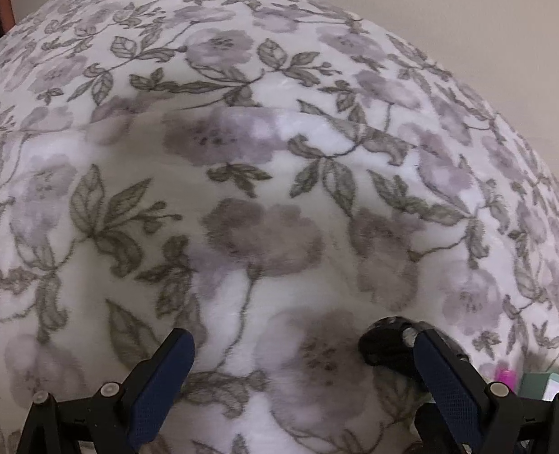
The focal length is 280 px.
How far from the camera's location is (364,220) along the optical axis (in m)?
0.167

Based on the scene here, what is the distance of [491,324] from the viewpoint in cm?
15.9

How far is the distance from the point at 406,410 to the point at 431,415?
0.029 meters

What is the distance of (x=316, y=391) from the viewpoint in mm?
127

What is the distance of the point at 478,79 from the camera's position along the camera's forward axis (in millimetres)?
262

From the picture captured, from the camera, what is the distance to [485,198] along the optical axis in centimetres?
19.1

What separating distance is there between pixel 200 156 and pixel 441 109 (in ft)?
0.773

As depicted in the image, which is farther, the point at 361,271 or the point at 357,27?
the point at 357,27

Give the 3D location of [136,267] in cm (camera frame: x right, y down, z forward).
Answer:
(-7.8, 2.0, 13.4)

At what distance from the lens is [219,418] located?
0.115m

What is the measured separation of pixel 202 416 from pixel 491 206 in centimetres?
26.8

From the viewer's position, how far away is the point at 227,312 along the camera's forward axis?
135 mm

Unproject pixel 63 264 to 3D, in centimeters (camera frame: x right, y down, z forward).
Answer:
(-12.8, 1.8, 12.5)

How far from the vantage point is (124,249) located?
0.447 feet

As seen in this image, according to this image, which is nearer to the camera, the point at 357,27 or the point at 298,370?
the point at 298,370

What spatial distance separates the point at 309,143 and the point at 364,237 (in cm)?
7.0

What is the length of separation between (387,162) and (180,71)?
0.176 m

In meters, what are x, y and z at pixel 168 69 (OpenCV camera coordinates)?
(-0.093, -0.131, 0.189)

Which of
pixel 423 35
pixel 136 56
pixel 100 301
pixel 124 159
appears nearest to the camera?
pixel 100 301

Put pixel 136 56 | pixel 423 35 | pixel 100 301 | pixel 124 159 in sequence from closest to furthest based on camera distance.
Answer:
1. pixel 100 301
2. pixel 124 159
3. pixel 136 56
4. pixel 423 35

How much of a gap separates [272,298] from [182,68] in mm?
191

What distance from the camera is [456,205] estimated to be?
18.3cm

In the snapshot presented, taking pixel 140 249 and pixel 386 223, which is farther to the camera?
pixel 386 223
